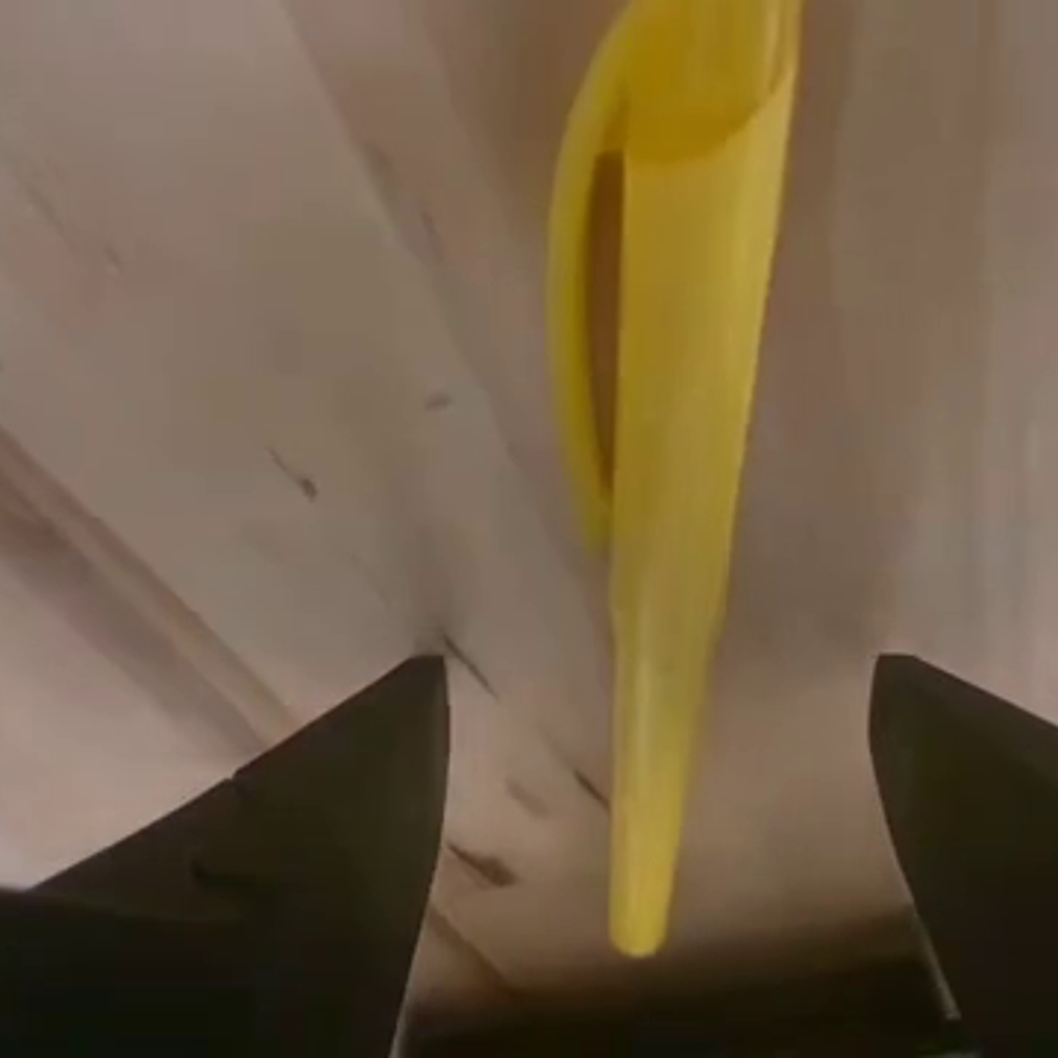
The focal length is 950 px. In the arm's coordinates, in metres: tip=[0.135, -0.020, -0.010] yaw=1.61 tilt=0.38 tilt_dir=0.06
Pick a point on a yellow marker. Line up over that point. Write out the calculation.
Yellow marker: pixel (674, 354)
Spot straight below the gripper: (668, 694)
Error right in the image ≈ -0.003 m
Error up in the image ≈ 0.047 m
Image right, in the arm's axes = (cos(yaw), sin(yaw)) = (cos(1.61), sin(1.61)) = (-0.039, 0.999)
Image up, in the arm's axes = (-sin(yaw), cos(yaw)) = (-0.999, -0.039)
Move = error right * image right + error up * image up = -0.003 * (-0.039, 0.999) + 0.047 * (-0.999, -0.039) = (-0.047, -0.005) m
Goal = tip + move = (0.135, -0.020) + (-0.047, -0.005) = (0.088, -0.025) m
Distance to move = sqrt((-0.047)^2 + (-0.005)^2) = 0.047 m
Lined up already (within 0.02 m)? 0.047 >= 0.02, so no
